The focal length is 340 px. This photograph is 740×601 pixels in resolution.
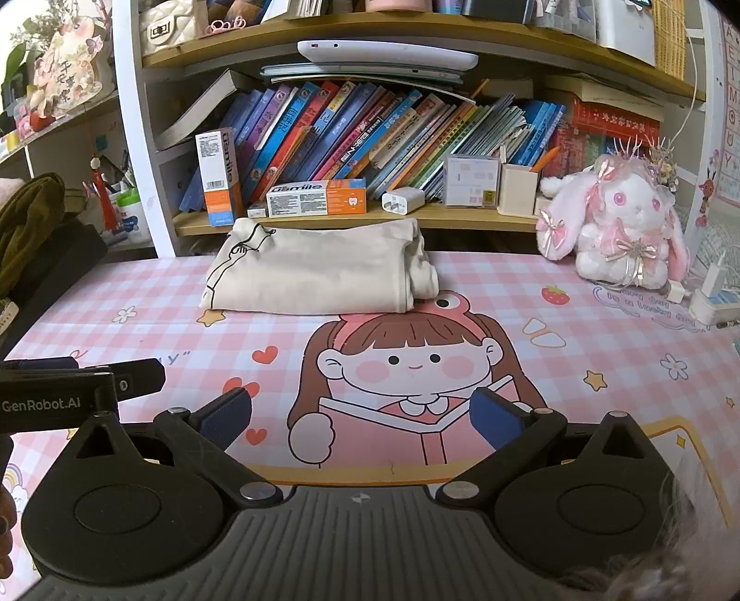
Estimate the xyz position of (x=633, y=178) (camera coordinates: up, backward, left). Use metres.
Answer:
(0.167, -0.316, -0.354)

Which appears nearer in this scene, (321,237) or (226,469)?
(226,469)

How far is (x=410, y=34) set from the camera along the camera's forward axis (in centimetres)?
35.1

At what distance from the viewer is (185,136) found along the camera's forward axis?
42.8cm

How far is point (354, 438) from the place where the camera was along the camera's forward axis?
234 mm

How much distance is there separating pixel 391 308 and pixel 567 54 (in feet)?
1.53

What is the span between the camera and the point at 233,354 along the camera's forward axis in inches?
12.19

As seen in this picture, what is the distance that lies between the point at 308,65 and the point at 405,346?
1.256 ft

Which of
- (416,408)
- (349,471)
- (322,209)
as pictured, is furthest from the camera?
(322,209)

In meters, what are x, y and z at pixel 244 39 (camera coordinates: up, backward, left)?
(0.353, -0.335, 0.150)

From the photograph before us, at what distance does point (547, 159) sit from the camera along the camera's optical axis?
0.40m

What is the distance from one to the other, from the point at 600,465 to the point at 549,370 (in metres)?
0.25

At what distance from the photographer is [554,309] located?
0.34 meters

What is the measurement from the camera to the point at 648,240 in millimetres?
325

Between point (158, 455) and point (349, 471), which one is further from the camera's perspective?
point (349, 471)

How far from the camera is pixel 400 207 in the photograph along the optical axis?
0.47m

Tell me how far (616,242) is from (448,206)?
0.25 m

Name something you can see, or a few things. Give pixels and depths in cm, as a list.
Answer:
- bench (577, 351): 28.7 cm
